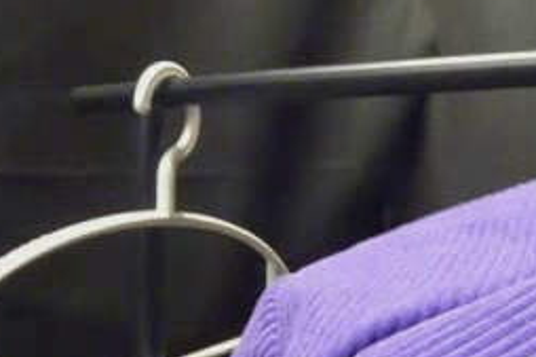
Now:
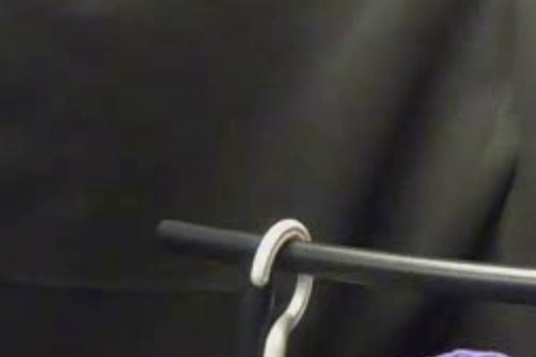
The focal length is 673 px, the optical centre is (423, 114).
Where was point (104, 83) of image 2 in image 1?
out of view
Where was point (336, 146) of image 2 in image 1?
[255, 39]
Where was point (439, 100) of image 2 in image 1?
[356, 0]
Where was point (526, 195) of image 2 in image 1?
hidden
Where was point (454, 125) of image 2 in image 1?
[374, 22]
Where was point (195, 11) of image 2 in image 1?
out of view
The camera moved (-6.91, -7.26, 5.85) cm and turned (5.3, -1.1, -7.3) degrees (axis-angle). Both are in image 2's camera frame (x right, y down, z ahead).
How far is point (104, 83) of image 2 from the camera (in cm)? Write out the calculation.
In image 1: out of view, so can't triangulate
Depth ≈ 40.3 cm
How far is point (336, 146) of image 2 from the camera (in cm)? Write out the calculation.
In image 1: (255, 39)
Lens distortion: too large to triangulate
Depth ≈ 60.9 cm
